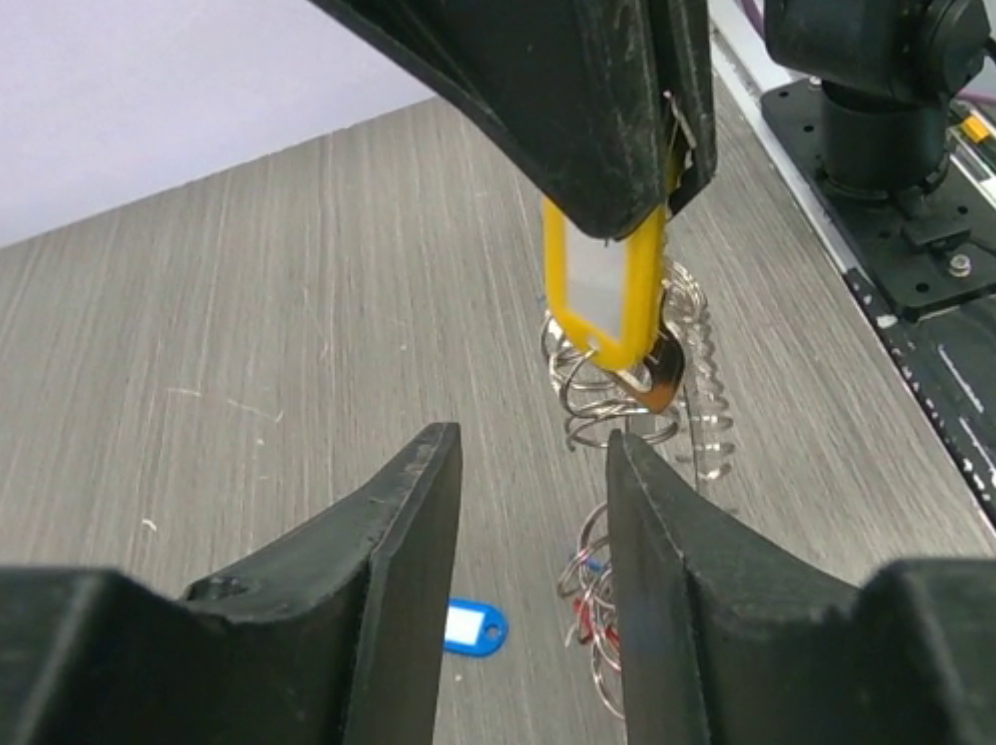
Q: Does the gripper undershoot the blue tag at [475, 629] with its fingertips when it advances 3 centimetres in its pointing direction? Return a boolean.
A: true
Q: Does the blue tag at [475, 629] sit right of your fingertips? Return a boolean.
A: false
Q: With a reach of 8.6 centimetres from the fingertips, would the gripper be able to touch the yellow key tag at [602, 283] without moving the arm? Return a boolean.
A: true
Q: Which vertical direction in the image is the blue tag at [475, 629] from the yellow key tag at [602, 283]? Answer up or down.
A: down
